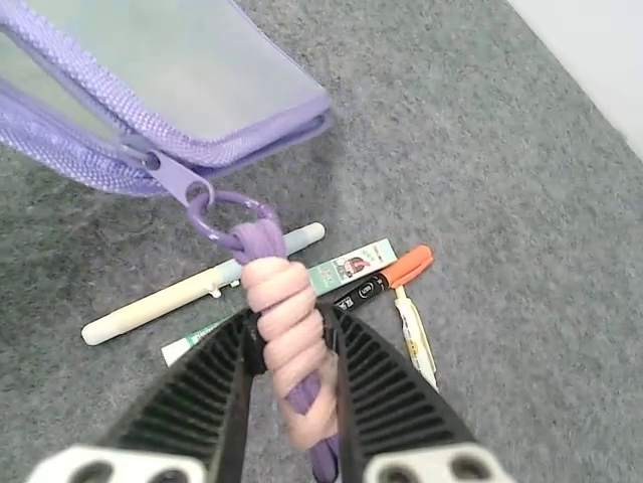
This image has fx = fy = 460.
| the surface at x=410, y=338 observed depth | 28.2cm |
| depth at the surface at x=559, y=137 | 39.2cm |
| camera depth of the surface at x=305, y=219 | 29.4cm |
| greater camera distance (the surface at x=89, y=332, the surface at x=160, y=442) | the surface at x=89, y=332 |
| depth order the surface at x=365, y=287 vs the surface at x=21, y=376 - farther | the surface at x=365, y=287 |
